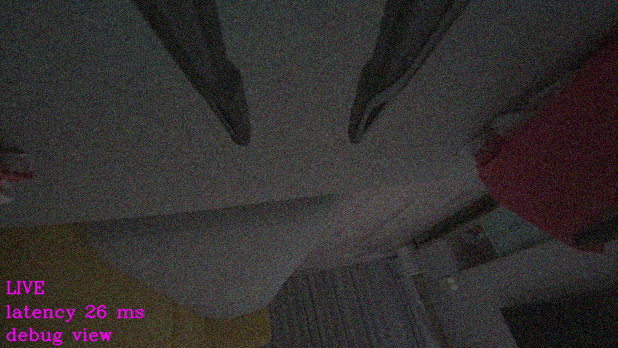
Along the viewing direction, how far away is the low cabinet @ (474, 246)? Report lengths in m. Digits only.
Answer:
2.5
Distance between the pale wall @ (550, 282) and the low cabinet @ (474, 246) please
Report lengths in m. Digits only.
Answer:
0.6
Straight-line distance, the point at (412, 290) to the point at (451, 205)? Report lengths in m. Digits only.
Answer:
1.8
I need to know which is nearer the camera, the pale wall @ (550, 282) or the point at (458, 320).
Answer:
pale wall @ (550, 282)
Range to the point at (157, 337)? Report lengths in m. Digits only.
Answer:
1.0
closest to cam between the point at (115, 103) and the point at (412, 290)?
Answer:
point at (115, 103)
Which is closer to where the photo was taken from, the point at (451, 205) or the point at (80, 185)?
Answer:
point at (80, 185)
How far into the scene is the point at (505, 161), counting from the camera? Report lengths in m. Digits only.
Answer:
0.3
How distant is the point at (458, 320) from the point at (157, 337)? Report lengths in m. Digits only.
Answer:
3.1
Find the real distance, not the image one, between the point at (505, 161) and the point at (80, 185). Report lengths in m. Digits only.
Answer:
0.5
